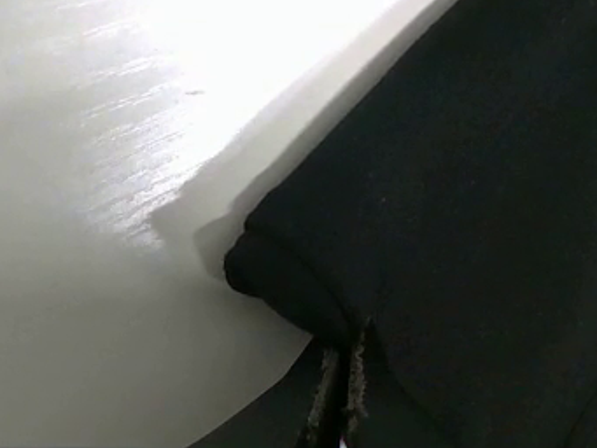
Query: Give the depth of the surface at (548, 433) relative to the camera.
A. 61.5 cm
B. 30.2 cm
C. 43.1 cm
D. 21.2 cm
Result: D.
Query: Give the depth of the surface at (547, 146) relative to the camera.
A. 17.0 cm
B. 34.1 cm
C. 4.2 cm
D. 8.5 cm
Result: A.
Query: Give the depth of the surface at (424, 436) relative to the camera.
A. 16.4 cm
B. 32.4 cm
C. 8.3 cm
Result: C.
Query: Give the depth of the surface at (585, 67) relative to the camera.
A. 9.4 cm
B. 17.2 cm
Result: B.
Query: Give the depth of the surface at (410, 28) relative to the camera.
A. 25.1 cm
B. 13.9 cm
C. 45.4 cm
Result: B.
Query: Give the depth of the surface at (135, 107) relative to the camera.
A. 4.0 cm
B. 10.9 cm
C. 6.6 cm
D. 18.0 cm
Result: B.
